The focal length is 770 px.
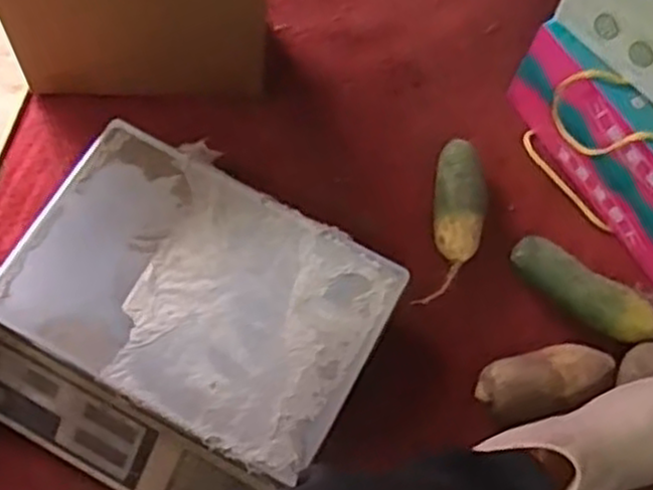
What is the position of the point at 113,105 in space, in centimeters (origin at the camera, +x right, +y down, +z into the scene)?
(-24.2, -15.9, 88.2)

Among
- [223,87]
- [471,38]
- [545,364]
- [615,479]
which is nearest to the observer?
[615,479]

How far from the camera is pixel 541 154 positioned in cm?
91.9

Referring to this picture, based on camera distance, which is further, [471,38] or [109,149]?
[471,38]

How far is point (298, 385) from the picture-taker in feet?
2.236

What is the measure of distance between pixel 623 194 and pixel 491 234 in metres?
0.146

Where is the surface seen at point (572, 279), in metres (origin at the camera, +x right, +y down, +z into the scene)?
(0.257, 0.036, 0.808)

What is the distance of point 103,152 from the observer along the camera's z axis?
76.3cm

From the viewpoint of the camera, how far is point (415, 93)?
0.950 meters

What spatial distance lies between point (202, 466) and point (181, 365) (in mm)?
92

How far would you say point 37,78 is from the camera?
2.745 ft

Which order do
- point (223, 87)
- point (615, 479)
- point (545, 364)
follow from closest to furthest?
point (615, 479), point (545, 364), point (223, 87)

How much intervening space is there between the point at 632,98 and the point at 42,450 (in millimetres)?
680

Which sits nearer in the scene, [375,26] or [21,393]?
[21,393]

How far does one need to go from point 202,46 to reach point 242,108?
0.365 ft

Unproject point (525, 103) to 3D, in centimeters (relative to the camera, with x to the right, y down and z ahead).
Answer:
(24.1, -17.1, 93.9)

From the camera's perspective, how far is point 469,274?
2.692 feet

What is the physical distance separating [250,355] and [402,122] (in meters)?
0.378

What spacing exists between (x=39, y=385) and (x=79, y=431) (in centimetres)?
5.6

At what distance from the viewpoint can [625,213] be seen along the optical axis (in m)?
0.854

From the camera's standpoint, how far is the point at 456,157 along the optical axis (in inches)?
33.61

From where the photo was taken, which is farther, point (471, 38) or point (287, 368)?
point (471, 38)

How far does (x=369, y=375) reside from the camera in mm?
776
